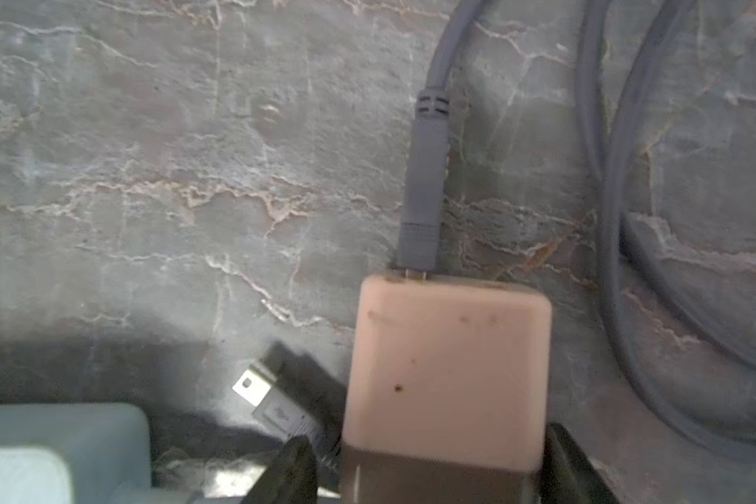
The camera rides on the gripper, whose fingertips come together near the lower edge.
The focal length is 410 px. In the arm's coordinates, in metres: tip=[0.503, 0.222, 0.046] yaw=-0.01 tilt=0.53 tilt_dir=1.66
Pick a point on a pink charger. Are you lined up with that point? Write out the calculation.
Pink charger: pixel (448, 388)
Spot straight below the gripper: (422, 470)
Offset right in the picture ~ 0.006 m
Offset up in the picture ~ 0.019 m
Picture right, in the arm's axes = (cos(yaw), sin(yaw)) = (cos(-0.01), sin(-0.01)) = (1.000, -0.010)
Picture up, in the arm's axes = (-sin(yaw), cos(yaw)) = (0.010, 1.000)
Move = offset right * picture right + offset up * picture up = 0.006 * (1.000, -0.010) + 0.019 * (0.010, 1.000) = (0.006, 0.019) m
Goal = tip + move = (0.503, 0.222) + (0.006, 0.019) = (0.509, 0.241) m
Length of the move = sqrt(0.006**2 + 0.019**2) = 0.01992 m
Lined up (within 0.02 m)? 0.01992 < 0.02, so yes
